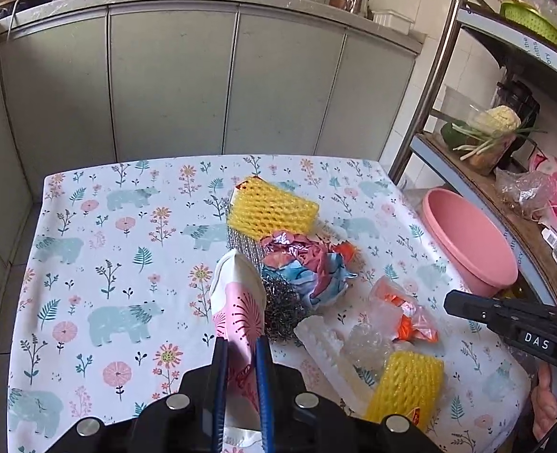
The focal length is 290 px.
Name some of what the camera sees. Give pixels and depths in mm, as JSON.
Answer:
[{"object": "pink paper cup", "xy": [238, 316], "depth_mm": 122}]

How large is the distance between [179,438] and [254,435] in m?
0.05

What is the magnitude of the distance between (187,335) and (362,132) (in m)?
1.24

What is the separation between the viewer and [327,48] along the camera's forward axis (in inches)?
36.46

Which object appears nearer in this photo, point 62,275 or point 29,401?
point 29,401

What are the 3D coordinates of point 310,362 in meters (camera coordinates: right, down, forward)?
(0.028, 0.107, 0.216)

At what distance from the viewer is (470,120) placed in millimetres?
565

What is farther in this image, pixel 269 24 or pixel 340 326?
pixel 269 24

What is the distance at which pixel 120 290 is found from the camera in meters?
0.23

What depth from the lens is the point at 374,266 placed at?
12.70 inches

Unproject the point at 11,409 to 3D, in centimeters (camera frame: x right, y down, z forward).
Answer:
(-19.3, 12.5, 11.3)

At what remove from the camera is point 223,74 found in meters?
0.89

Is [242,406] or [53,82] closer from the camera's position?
[242,406]

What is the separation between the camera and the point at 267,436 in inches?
2.45

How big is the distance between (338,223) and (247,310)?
0.26 m

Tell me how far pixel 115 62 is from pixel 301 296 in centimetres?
91.0

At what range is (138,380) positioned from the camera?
17.3 cm

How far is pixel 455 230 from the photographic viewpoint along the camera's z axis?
546mm
